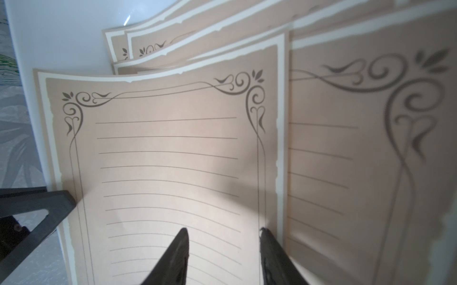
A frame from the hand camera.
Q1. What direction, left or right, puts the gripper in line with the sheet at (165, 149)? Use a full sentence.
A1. The side of the gripper that the sheet at (165, 149) is on is the left.

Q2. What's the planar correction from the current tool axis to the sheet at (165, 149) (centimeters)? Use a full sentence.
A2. The sideways and vertical offset from the gripper's axis to the sheet at (165, 149) is 4.8 cm left and 2.5 cm up.

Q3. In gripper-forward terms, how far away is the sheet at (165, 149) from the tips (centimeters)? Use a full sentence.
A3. The approach-axis offset between the TCP and the sheet at (165, 149) is 5.2 cm.

